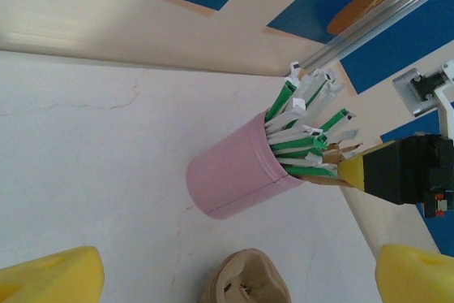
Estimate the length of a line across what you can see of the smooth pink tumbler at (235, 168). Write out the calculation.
Real span ≈ 9.5 cm
Endpoints: (220, 141), (255, 204)
Span in the image = √((255 - 220)² + (204 - 141)²) = 72 px
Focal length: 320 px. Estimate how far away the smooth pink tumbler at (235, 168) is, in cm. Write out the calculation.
Distance = focal length × real span / span in the image = 320 × 9.5 / 72 = 42.2 cm
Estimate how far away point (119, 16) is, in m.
0.411
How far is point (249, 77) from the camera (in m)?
0.708
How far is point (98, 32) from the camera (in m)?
0.422
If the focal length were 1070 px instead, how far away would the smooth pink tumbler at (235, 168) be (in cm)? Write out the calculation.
Distance = focal length × real span / span in the image = 1070 × 9.5 / 72 = 141.2 cm
